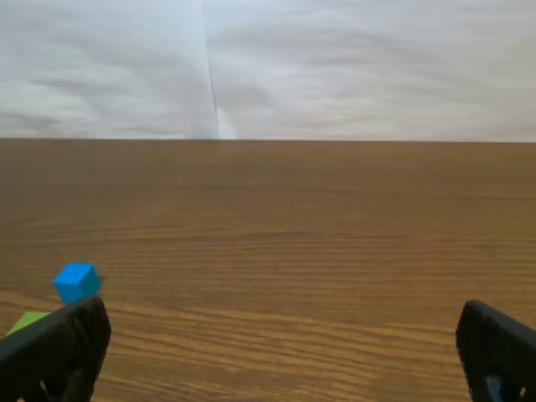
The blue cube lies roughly 29.9 centimetres from the fingertips.
